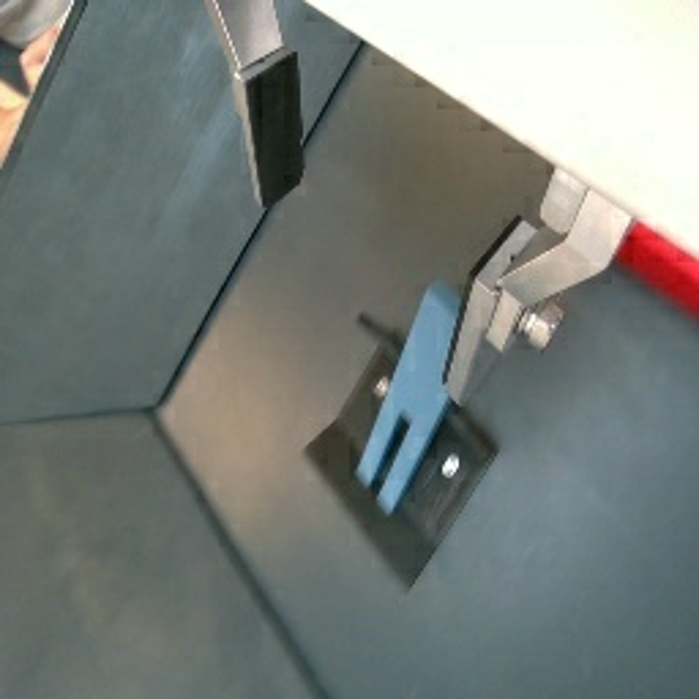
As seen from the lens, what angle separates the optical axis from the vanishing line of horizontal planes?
approx. 67 deg
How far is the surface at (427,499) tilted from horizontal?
approx. 0 deg
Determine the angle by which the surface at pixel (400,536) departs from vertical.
approx. 39 deg
